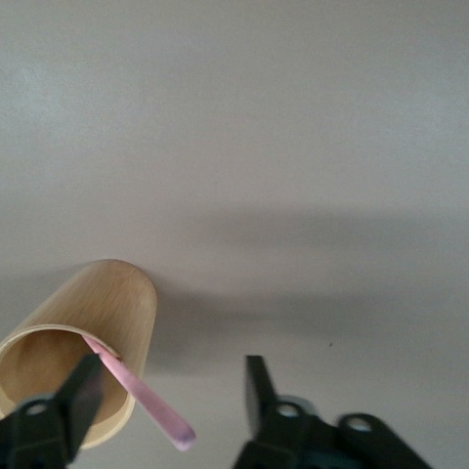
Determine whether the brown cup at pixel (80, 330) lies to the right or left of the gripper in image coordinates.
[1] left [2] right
1
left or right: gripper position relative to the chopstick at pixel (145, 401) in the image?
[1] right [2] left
1
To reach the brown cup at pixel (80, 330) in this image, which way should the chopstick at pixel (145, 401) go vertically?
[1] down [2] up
2
